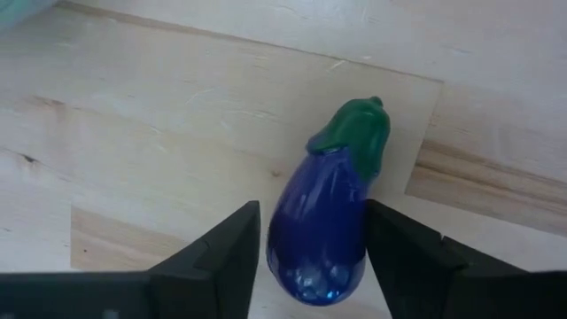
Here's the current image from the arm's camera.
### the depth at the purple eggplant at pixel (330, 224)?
Somewhere near 9.1 centimeters.

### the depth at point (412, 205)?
Somewhere near 11.3 centimeters.

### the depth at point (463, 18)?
Somewhere near 9.6 centimeters.

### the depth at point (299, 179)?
Somewhere near 9.6 centimeters.

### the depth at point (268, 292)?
Somewhere near 13.6 centimeters.

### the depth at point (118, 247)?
Somewhere near 14.8 centimeters.

